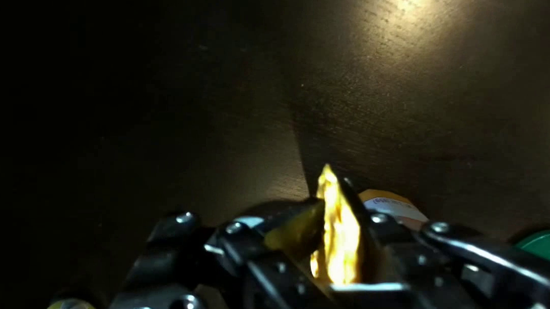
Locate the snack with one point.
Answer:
[340, 238]

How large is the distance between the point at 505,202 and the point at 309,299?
0.337 m

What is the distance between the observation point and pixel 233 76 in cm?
27.2

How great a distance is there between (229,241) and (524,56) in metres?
0.292

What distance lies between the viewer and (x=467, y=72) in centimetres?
29.4

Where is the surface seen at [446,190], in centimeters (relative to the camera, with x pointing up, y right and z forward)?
(-3.2, 15.2, 33.8)

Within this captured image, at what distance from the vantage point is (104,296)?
34.1 centimetres

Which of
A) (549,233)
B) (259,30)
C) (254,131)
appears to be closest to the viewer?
(259,30)

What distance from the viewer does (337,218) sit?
16.0 centimetres

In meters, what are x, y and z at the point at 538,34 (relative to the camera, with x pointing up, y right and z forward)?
(0.090, 0.196, 0.289)

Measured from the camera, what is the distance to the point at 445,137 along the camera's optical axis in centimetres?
31.6

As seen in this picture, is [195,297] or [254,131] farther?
[254,131]

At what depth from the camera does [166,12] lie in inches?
9.77

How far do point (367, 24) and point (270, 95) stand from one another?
8.6cm

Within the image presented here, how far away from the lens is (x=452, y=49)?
0.285m

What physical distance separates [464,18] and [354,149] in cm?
12.2

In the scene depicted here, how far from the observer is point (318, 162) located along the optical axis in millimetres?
310

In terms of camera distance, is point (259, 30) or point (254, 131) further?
point (254, 131)
